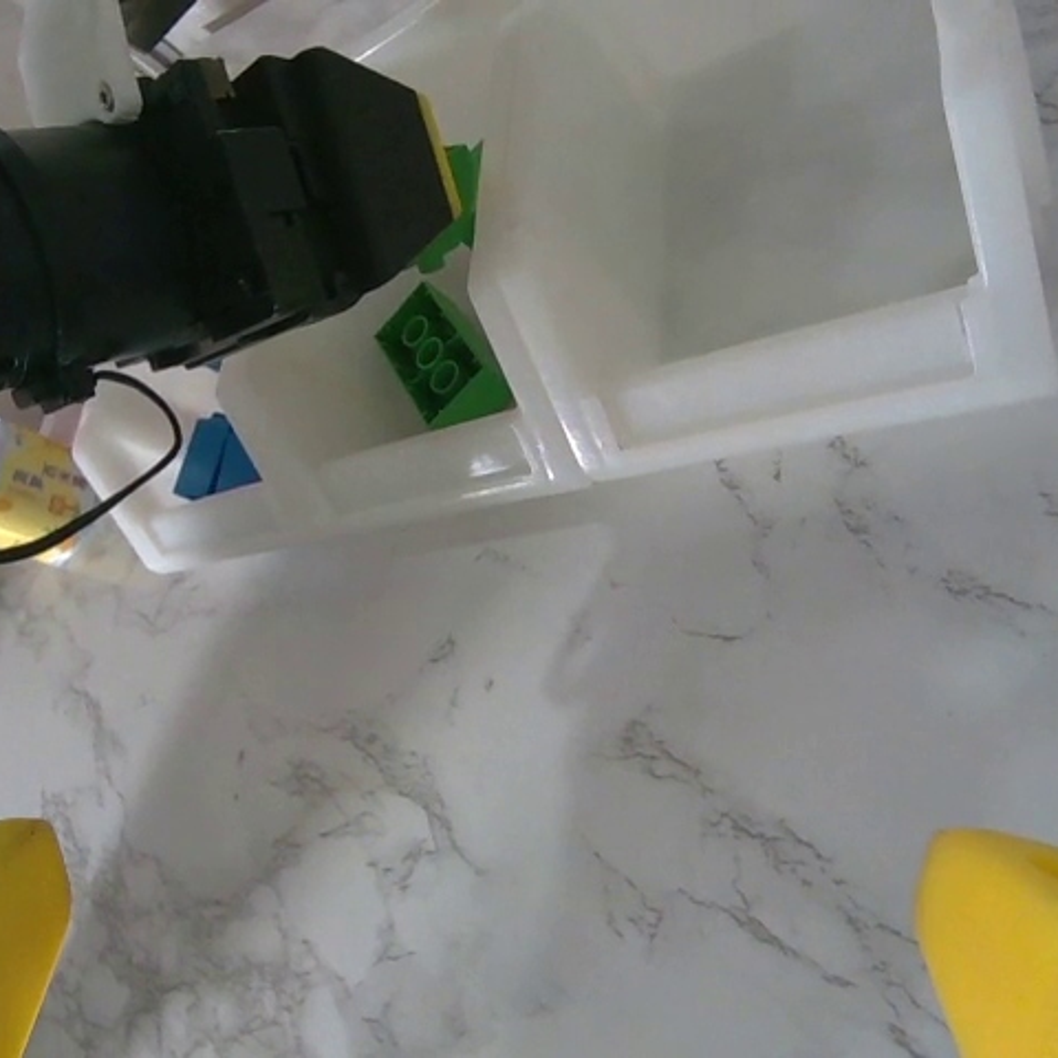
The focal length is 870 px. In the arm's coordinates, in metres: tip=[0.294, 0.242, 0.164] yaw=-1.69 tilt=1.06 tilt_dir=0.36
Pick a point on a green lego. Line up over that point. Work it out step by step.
Green lego: pixel (439, 351)
Spot straight below the gripper: (904, 919)
Error right in the image ≈ -0.119 m
Error up in the image ≈ 0.198 m
Image right, in the arm's axes = (cos(yaw), sin(yaw)) = (cos(-1.69), sin(-1.69)) = (-0.119, -0.993)
Image up, in the arm's axes = (-sin(yaw), cos(yaw)) = (0.993, -0.119)
Move = error right * image right + error up * image up = -0.119 * (-0.119, -0.993) + 0.198 * (0.993, -0.119) = (0.211, 0.095) m
Goal = tip + move = (0.294, 0.242) + (0.211, 0.095) = (0.505, 0.337) m
Length of the move = sqrt(0.211^2 + 0.095^2) = 0.231 m
Lined up before the move (within 0.02 m)? 0.231 >= 0.02, so no
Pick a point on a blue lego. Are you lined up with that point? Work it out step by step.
Blue lego: pixel (219, 463)
Spot straight below the gripper: (904, 919)
Error right in the image ≈ -0.243 m
Error up in the image ≈ 0.190 m
Image right, in the arm's axes = (cos(yaw), sin(yaw)) = (cos(-1.69), sin(-1.69)) = (-0.119, -0.993)
Image up, in the arm's axes = (-sin(yaw), cos(yaw)) = (0.993, -0.119)
Move = error right * image right + error up * image up = -0.243 * (-0.119, -0.993) + 0.190 * (0.993, -0.119) = (0.218, 0.219) m
Goal = tip + move = (0.294, 0.242) + (0.218, 0.219) = (0.512, 0.461) m
Length of the move = sqrt(0.218^2 + 0.219^2) = 0.309 m
Lined up (within 0.02 m)? 0.309 >= 0.02, so no
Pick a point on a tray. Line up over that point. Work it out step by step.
Tray: pixel (774, 375)
Spot straight below the gripper: (904, 919)
Error right in the image ≈ 0.006 m (as if seen from straight overhead; perspective puts the point's pixel left of the landing spot)
Error up in the image ≈ 0.123 m
Image right, in the arm's axes = (cos(yaw), sin(yaw)) = (cos(-1.69), sin(-1.69)) = (-0.119, -0.993)
Image up, in the arm's axes = (-sin(yaw), cos(yaw)) = (0.993, -0.119)
Move = error right * image right + error up * image up = 0.006 * (-0.119, -0.993) + 0.123 * (0.993, -0.119) = (0.121, -0.021) m
Goal = tip + move = (0.294, 0.242) + (0.121, -0.021) = (0.415, 0.221) m
Length of the move = sqrt(0.121^2 + (-0.021)^2) = 0.123 m
Lined up before the move (within 0.02 m)? 0.123 >= 0.02, so no
